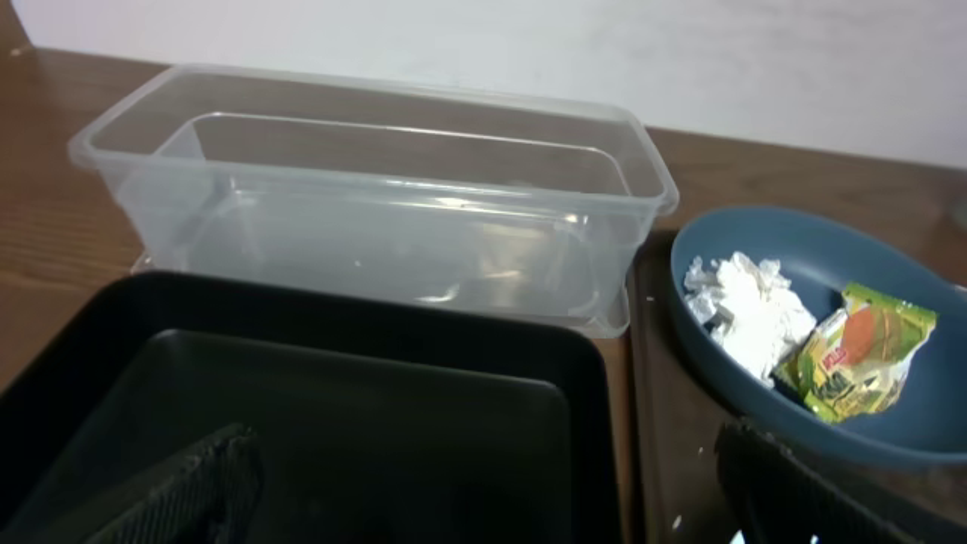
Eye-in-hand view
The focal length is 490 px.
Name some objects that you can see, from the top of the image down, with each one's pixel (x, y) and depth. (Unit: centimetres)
1. clear plastic lid: [520, 145]; 37.3 cm
2. clear plastic container: [532, 209]; 26.3 cm
3. crumpled white tissue: [753, 312]; 30.3 cm
4. green snack packet: [858, 358]; 31.3 cm
5. dark brown tray: [679, 420]; 28.4 cm
6. black baking tray: [375, 422]; 26.3 cm
7. blue bowl: [928, 423]; 28.6 cm

